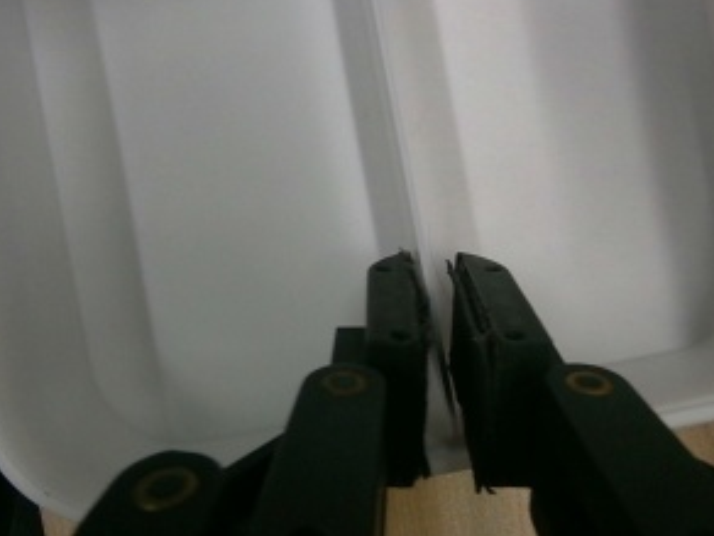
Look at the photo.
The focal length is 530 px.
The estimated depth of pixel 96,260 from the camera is 108 mm.
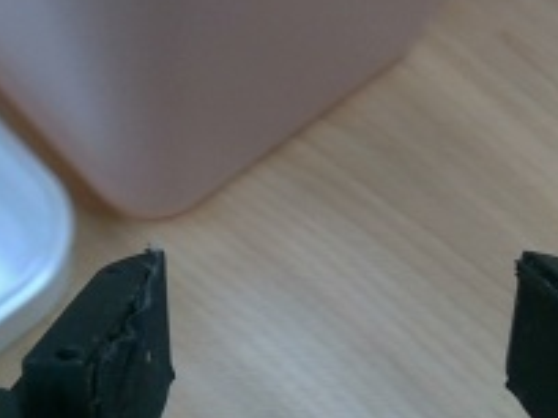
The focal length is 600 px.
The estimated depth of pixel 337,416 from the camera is 170 mm.
